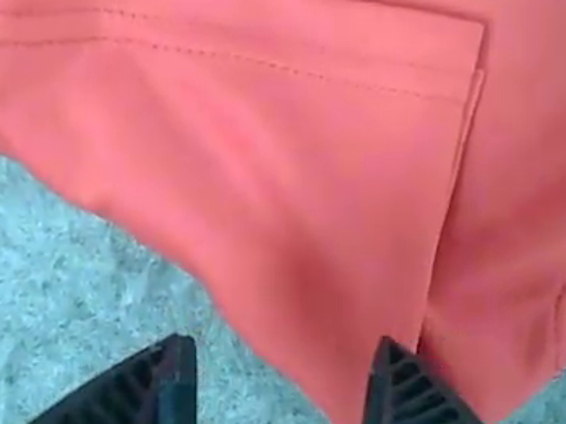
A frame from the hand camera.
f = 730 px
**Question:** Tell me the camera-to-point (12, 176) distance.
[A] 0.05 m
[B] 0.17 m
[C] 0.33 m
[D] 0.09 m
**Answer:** B

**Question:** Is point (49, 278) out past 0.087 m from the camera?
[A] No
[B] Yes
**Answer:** B

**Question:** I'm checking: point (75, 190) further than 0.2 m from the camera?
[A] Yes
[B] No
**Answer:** B

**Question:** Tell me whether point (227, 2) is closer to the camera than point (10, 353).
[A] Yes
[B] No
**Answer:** A

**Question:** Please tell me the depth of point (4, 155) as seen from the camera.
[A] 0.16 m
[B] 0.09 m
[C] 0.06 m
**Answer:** A

